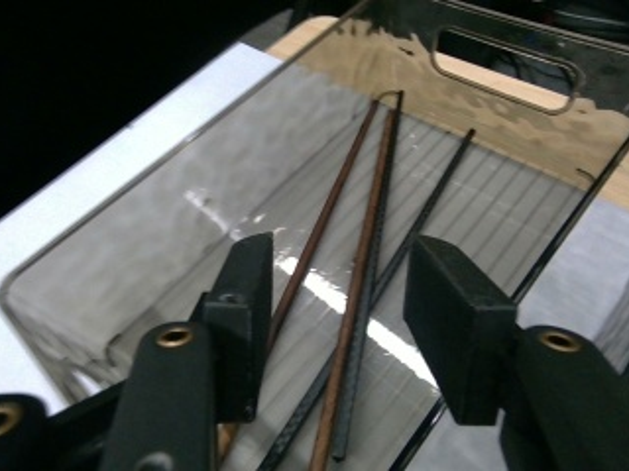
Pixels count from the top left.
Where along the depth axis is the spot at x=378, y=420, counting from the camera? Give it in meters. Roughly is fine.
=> roughly 0.19 m
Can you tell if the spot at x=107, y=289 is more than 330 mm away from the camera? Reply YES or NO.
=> NO
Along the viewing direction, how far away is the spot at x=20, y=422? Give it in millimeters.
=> roughly 54 mm
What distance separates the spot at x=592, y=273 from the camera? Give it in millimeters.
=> roughly 217 mm
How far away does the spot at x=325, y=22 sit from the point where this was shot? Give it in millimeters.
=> roughly 379 mm
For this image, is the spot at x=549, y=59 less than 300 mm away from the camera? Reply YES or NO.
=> YES
